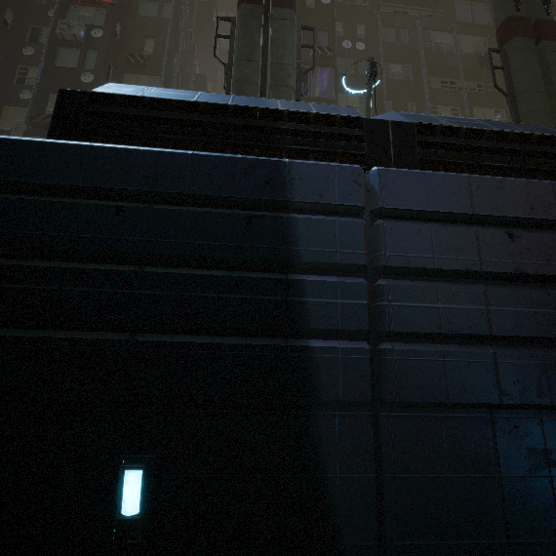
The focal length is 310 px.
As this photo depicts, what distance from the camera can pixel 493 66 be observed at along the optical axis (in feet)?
39.9

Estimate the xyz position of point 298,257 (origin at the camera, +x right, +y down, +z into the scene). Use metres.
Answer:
(0.30, -0.31, 4.53)

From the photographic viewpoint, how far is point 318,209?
4822mm

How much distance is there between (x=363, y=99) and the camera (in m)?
19.3

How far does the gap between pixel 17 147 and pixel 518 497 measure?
854 centimetres

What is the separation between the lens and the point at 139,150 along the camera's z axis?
462cm

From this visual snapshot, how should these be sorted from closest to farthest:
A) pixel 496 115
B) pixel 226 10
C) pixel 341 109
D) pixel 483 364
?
pixel 483 364
pixel 341 109
pixel 496 115
pixel 226 10

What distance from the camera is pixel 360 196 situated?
4873mm

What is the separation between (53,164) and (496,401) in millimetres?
7084

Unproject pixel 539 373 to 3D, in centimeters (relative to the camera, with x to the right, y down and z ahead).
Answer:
(371, 134, 456)

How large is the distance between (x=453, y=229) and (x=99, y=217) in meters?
5.30

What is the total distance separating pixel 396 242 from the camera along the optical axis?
4.77 meters

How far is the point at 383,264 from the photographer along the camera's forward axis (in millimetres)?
4659

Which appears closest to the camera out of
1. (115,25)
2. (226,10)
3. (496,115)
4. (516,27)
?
(516,27)

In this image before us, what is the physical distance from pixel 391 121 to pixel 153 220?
4747 mm

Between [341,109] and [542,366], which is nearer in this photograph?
[542,366]

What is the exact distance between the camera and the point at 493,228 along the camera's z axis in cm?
507

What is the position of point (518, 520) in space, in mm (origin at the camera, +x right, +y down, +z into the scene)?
(3169, 3189, 4293)

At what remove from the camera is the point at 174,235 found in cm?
439

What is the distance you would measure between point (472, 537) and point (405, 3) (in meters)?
30.3

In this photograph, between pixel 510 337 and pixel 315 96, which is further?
pixel 315 96

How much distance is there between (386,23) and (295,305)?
82.5ft
